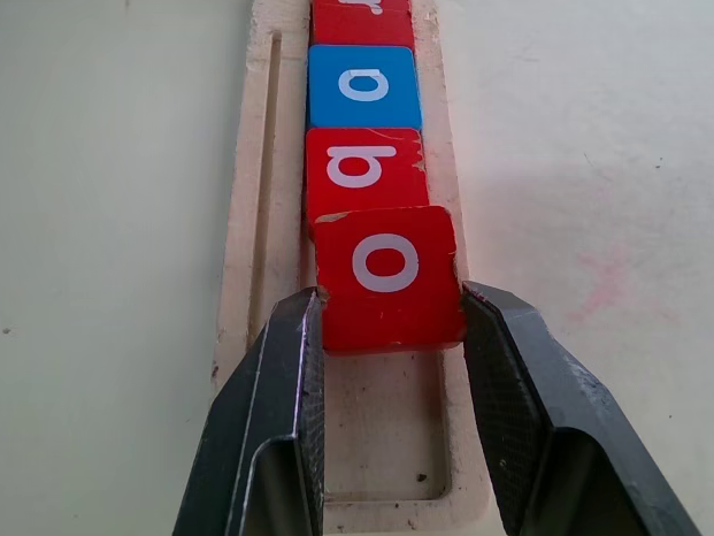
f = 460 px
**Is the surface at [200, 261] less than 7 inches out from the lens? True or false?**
true

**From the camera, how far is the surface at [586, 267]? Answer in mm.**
roughly 123 millimeters

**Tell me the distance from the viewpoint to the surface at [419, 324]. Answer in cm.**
roughly 9.1 centimeters

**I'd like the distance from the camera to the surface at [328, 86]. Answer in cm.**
roughly 12.7 centimeters

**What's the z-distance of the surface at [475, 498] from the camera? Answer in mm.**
roughly 96 millimeters

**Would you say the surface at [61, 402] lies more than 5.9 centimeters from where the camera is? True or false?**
true

